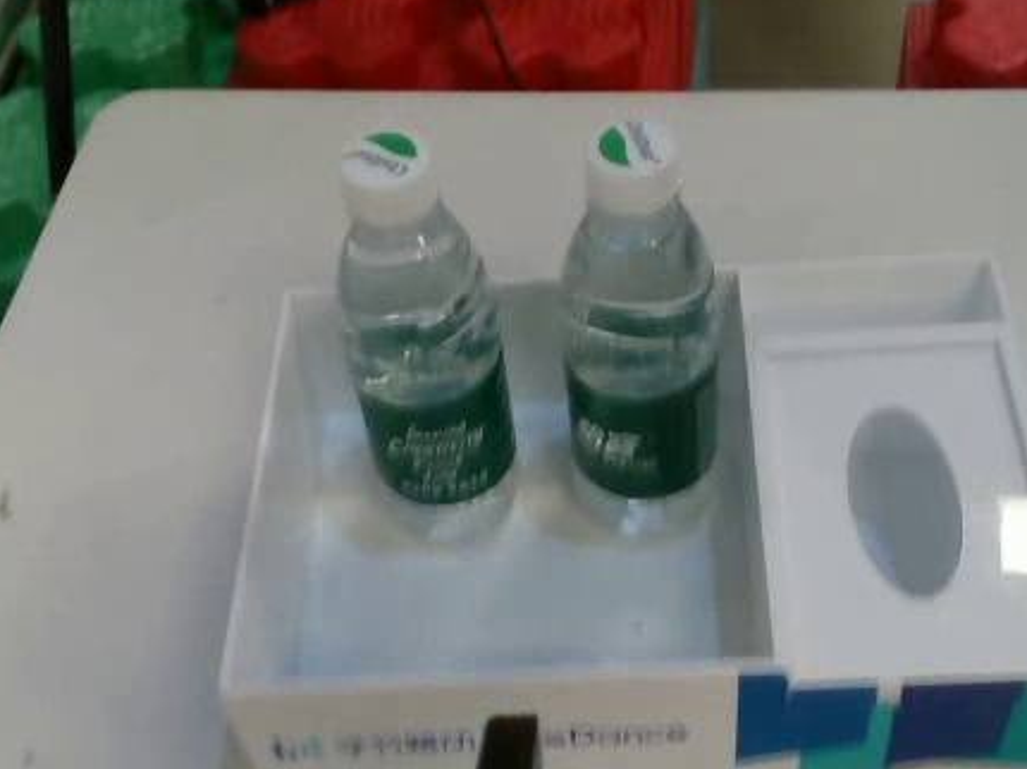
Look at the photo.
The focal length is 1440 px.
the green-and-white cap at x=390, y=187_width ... 3.0 cm.
